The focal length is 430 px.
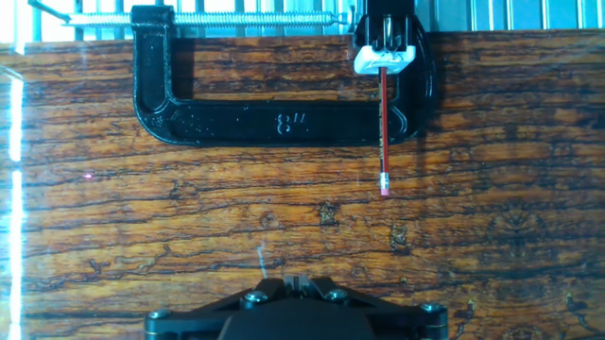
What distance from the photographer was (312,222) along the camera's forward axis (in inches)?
16.94

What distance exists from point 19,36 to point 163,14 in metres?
0.146

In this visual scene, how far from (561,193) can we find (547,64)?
5.33 inches

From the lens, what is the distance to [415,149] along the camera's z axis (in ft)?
1.441

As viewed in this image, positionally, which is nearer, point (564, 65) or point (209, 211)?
point (209, 211)

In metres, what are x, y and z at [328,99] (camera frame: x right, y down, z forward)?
(0.024, -0.068, 0.436)

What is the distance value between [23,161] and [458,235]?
0.438m

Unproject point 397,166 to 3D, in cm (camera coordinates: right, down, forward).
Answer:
(9.5, 0.1, 43.7)

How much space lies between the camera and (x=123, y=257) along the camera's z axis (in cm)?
41.7

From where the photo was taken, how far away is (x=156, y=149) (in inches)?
16.66

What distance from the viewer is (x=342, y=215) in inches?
17.02

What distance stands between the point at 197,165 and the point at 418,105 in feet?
0.750

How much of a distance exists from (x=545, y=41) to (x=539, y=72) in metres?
0.034

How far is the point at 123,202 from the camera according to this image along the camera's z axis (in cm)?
42.0

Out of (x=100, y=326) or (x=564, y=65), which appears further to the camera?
(x=564, y=65)

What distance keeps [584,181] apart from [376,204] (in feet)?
0.726

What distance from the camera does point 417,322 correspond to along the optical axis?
0.391 ft

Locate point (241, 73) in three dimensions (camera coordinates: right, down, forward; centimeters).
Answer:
(-6.4, -9.4, 43.1)

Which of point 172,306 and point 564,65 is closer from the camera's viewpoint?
point 172,306

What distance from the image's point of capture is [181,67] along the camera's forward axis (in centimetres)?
42.6

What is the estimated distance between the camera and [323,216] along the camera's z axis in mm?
431
